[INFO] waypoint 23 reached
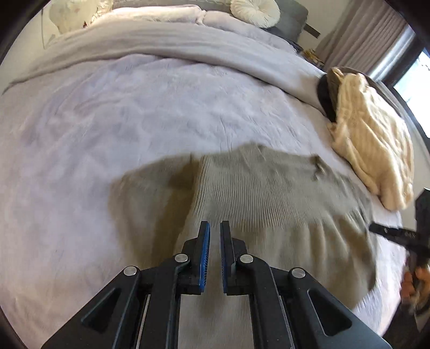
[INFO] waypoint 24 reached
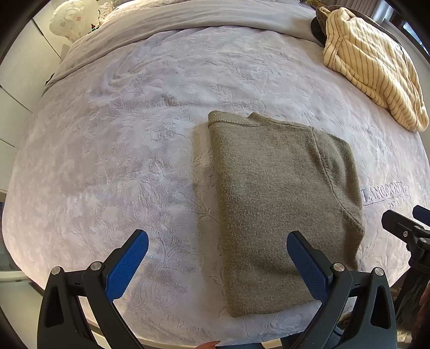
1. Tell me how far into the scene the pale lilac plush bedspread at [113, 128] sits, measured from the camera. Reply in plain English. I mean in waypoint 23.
Looking through the camera, the pale lilac plush bedspread at [113, 128] is about 19.1 cm away.
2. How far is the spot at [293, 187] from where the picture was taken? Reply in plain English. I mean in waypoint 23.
The distance from the camera to the spot at [293, 187] is 22.1 cm.
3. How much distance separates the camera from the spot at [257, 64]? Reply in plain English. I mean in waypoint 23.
The camera depth at the spot at [257, 64] is 35.7 cm.
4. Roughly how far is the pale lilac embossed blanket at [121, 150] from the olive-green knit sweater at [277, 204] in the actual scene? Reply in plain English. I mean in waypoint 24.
The actual distance between the pale lilac embossed blanket at [121, 150] and the olive-green knit sweater at [277, 204] is close to 28.3 cm.
